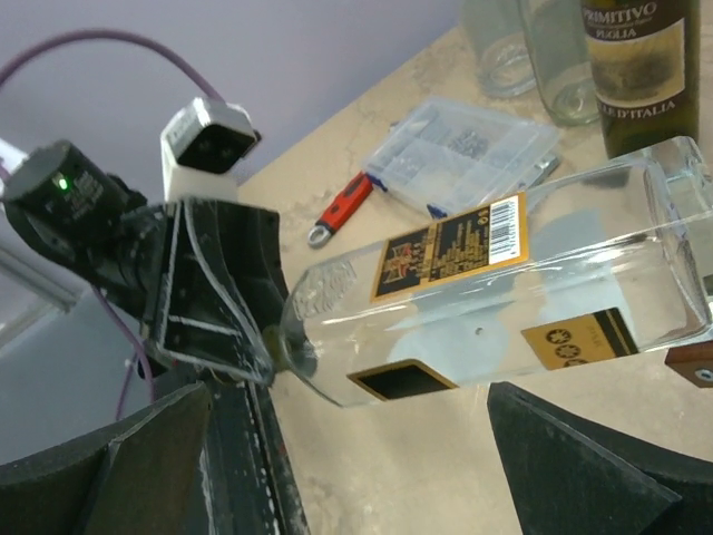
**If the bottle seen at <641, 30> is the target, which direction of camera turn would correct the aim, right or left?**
right

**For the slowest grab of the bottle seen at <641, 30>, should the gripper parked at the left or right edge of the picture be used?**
left

